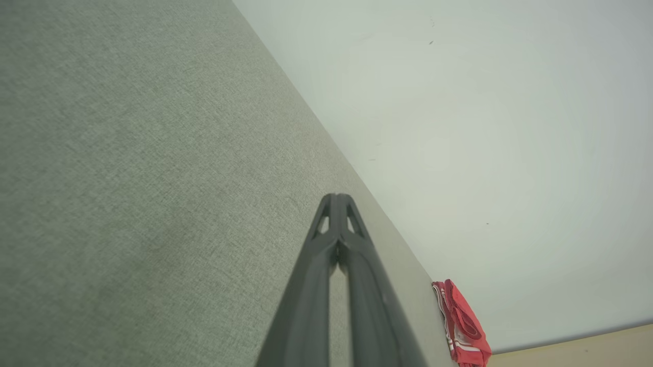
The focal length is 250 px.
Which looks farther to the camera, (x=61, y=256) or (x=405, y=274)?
(x=405, y=274)

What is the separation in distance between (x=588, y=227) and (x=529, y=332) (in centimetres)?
59.7

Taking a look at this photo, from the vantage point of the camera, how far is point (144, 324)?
0.124 m

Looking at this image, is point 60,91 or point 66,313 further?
point 60,91

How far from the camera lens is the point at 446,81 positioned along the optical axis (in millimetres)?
556

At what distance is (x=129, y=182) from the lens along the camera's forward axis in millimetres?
141

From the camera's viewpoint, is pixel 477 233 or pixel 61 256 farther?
pixel 477 233

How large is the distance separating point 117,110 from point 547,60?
728mm

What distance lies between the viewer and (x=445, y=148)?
0.640m

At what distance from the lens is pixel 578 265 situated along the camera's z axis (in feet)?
2.641

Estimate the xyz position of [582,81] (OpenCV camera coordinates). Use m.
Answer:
(0.558, -0.249, 0.503)

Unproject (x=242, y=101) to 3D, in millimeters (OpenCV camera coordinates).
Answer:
(-91, -100, 262)

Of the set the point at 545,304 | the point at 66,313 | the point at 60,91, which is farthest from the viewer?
the point at 545,304

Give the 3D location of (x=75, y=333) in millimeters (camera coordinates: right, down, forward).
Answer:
(-114, 62, 103)

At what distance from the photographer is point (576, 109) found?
0.538m

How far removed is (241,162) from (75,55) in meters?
0.125

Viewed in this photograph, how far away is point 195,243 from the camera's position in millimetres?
159

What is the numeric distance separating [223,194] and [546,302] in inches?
49.59

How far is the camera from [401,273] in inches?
17.86

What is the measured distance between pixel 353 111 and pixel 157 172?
527 millimetres

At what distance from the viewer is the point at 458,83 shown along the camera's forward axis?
55.6 centimetres

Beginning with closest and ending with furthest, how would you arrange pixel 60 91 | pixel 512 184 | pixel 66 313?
pixel 66 313 < pixel 60 91 < pixel 512 184

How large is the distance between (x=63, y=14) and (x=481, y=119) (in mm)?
713
